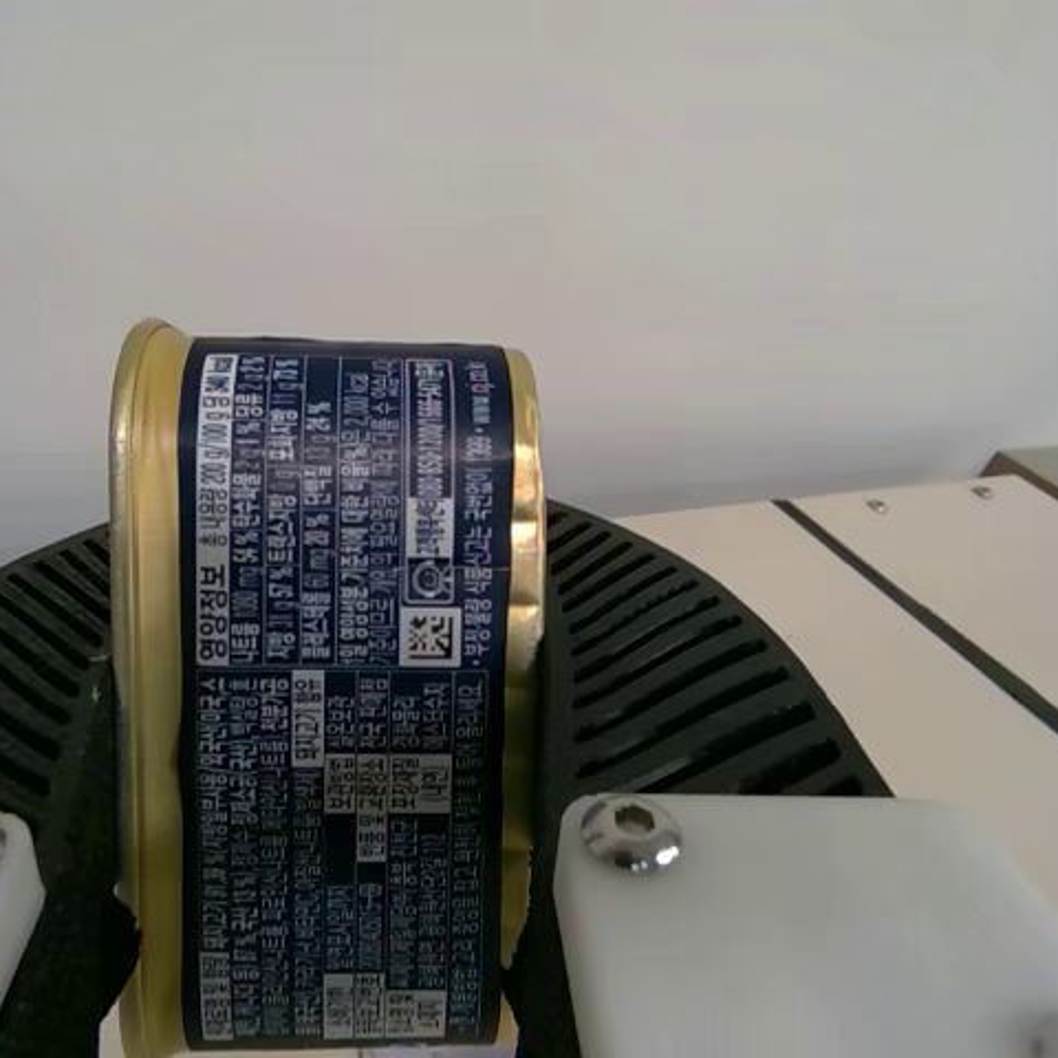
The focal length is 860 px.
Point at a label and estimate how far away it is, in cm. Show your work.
Pixel: (342, 468)
Endpoints: (184, 694), (501, 694)
Size in the image = 501 - 184 = 317 px
True size ≈ 3.5 cm
Distance = focal length × true size / size in the image = 860 × 3.5 / 317 = 9.5 cm
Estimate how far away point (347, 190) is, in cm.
38.3
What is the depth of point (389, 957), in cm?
9.9
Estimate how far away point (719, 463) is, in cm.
58.3
